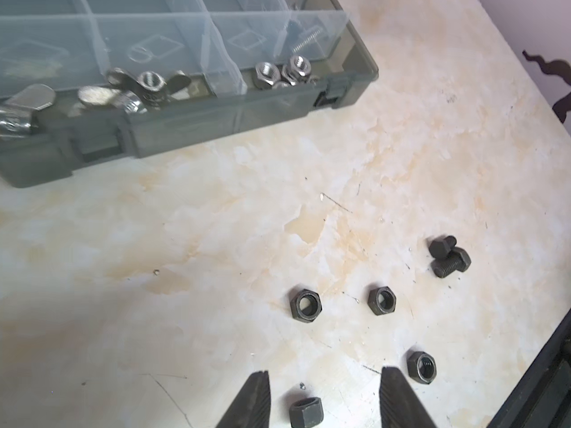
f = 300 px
If objects are stored in an array ordered by image column, with index 0 at the left, which gets the last index: the black nut seen at 307,410 or the black screw seen at 457,262? The black screw
Lowering the maximum range of a depth filter until one of the black screw seen at 457,262 or the black nut seen at 307,410 is dropped, which goes first? The black screw
An instruction says 'move ___ from the black screw seen at 457,262 to reach the black nut seen at 307,410' in the camera's view. Which word would make it wrong, right or left? Right
If y increases upward from the bottom of the image, is the y of the black nut seen at 307,410 minus the y of the black screw seen at 457,262 negative or positive? Negative
